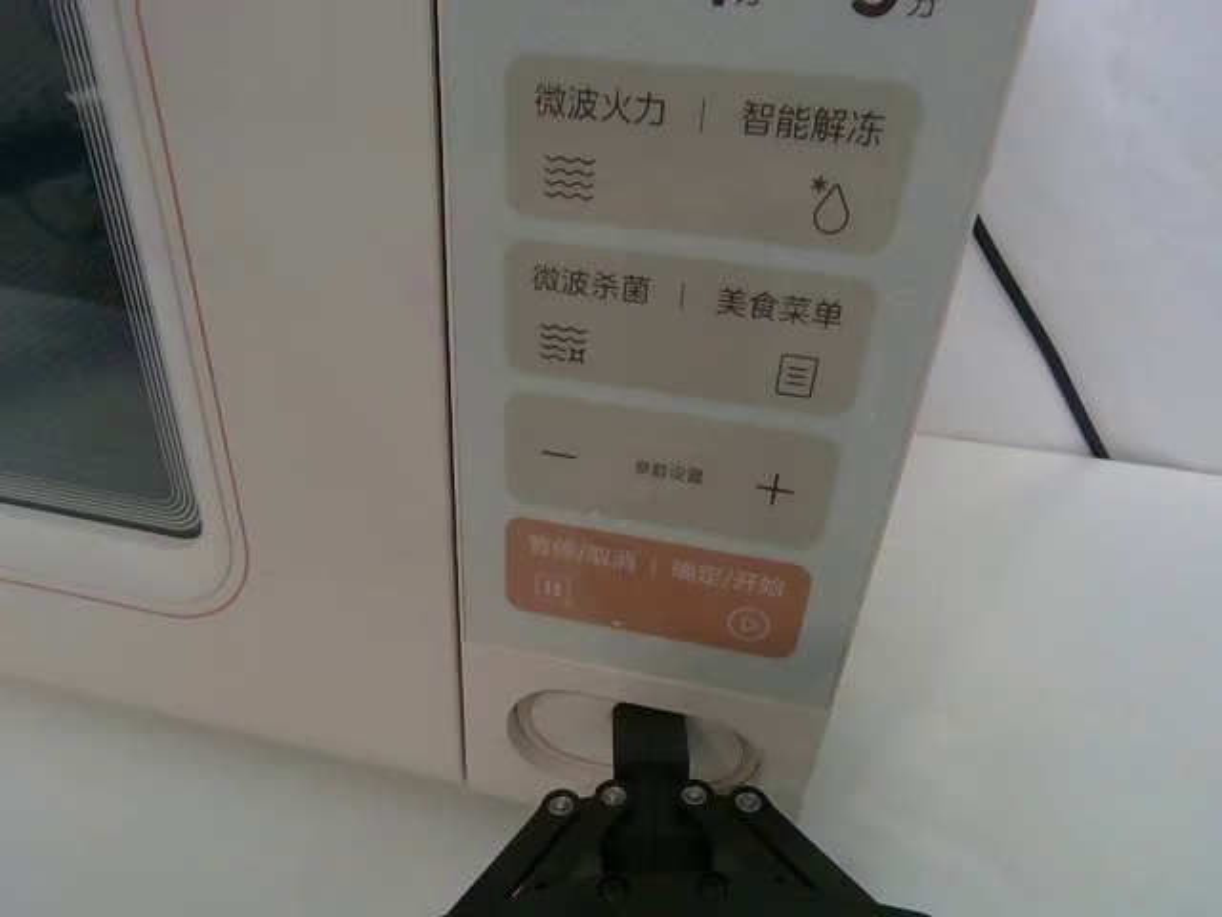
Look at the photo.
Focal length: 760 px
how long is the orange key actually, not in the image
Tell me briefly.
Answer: Roughly 5.9 centimeters at its longest.
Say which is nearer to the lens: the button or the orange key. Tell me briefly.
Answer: That's the orange key.
